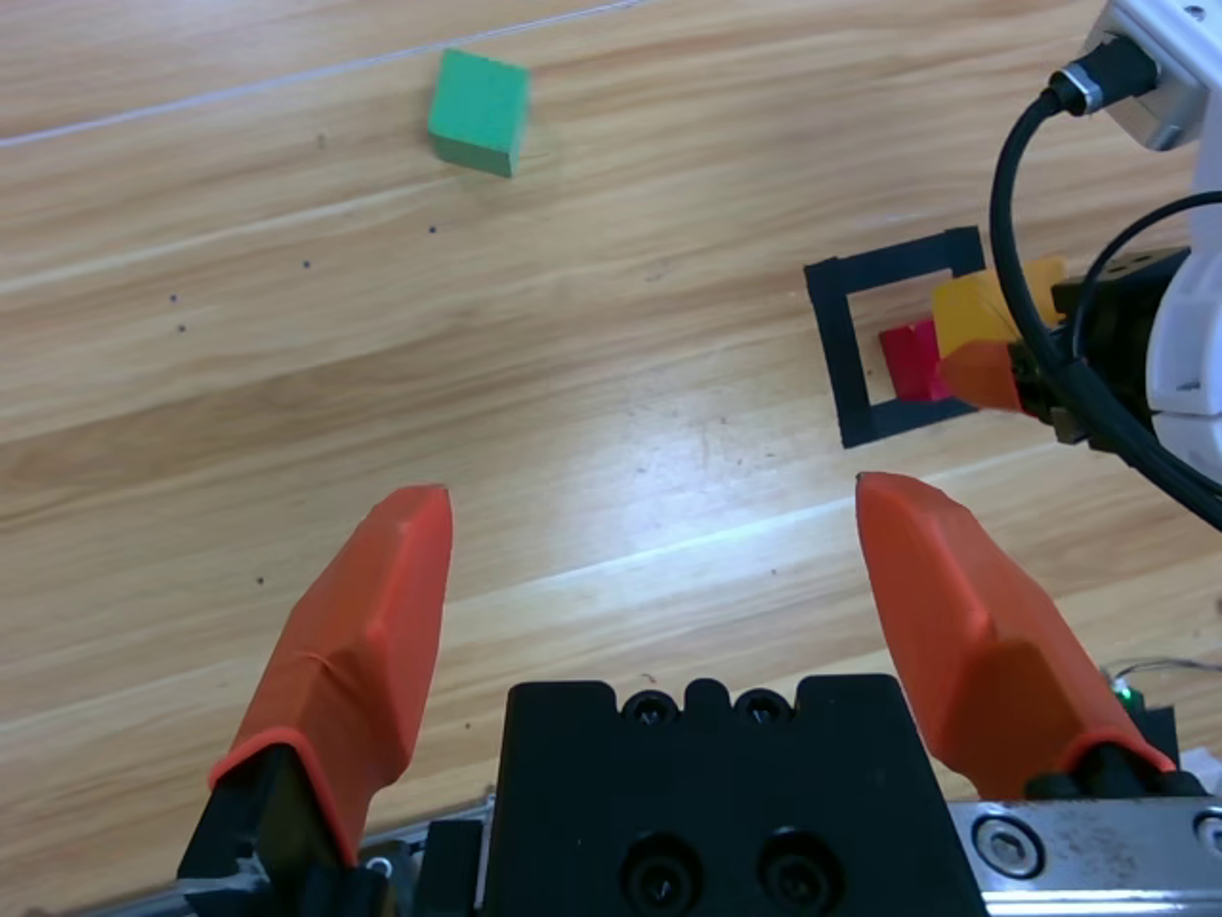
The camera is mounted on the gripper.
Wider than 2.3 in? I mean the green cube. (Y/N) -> N
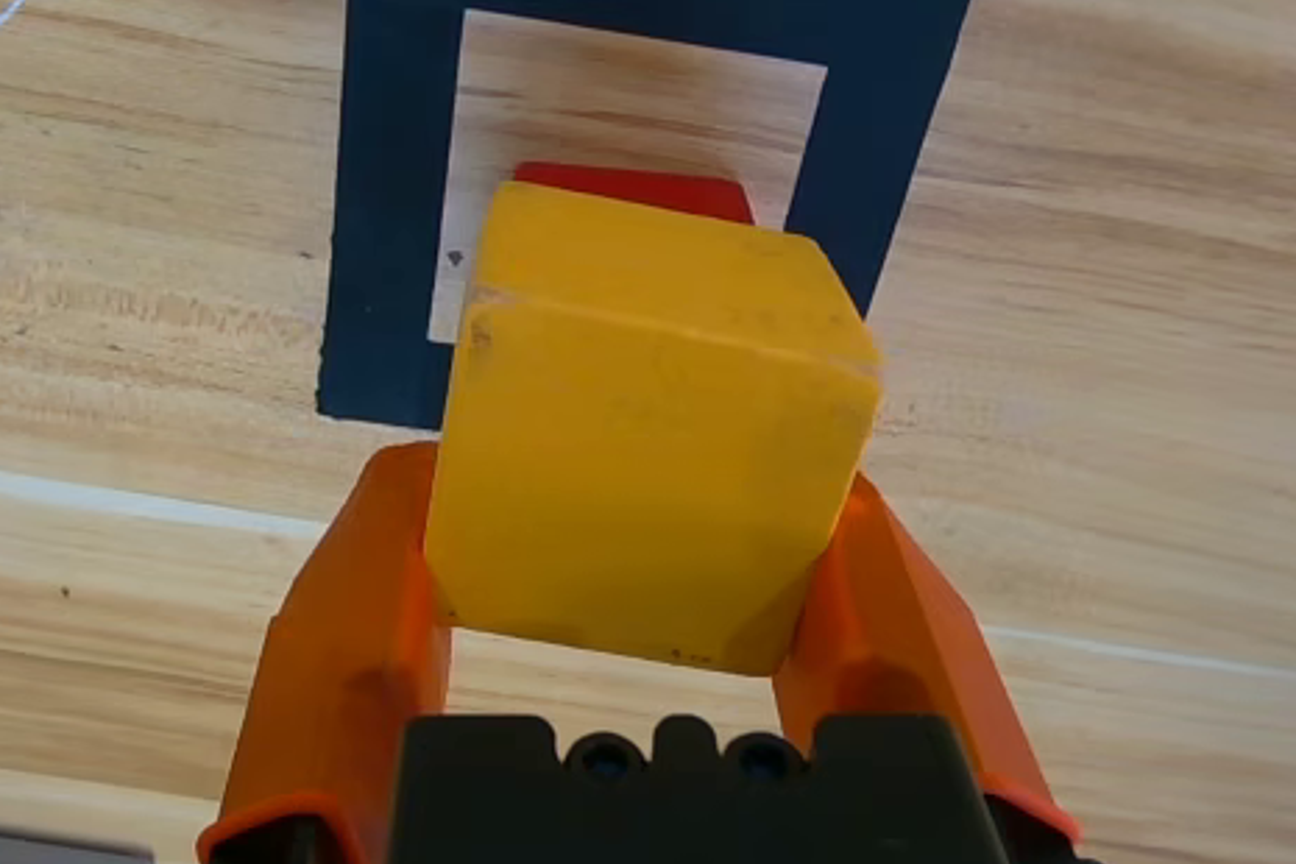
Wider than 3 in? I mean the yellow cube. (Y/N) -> N
